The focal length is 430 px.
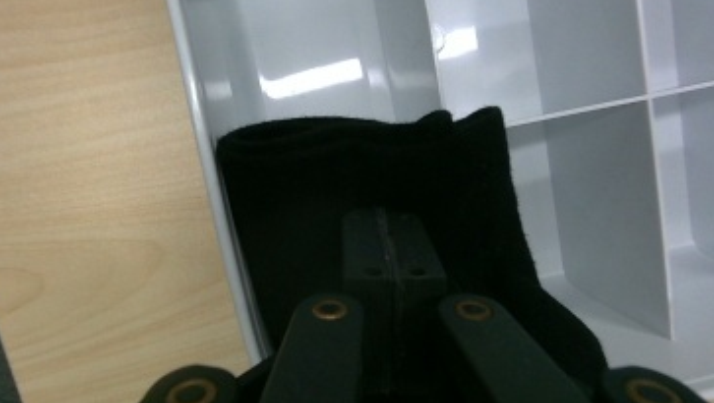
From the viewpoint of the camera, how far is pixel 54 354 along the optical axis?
0.163 m

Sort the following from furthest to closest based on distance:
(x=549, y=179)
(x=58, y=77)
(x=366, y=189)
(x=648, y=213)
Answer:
(x=549, y=179), (x=58, y=77), (x=648, y=213), (x=366, y=189)

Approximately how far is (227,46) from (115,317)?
0.115 metres

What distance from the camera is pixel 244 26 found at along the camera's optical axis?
16.0 centimetres

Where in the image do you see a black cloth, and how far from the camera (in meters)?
(362, 185), 0.110 meters

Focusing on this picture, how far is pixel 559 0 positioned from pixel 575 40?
1.7cm

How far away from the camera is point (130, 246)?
16.3 centimetres

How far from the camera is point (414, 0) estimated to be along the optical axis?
12.4 cm

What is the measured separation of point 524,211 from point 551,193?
0.014 meters

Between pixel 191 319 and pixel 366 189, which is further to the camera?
pixel 191 319

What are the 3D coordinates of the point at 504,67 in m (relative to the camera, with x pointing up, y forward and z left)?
(0.054, 0.177, -0.059)

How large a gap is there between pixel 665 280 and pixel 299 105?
135 mm

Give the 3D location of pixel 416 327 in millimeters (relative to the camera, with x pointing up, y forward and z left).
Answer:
(-23, 77, -11)

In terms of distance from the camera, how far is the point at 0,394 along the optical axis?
0.778m

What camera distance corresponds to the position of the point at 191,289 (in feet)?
0.553

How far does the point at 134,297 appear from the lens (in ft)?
0.543

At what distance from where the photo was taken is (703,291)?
6.35 inches

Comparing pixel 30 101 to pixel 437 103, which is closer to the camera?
pixel 437 103
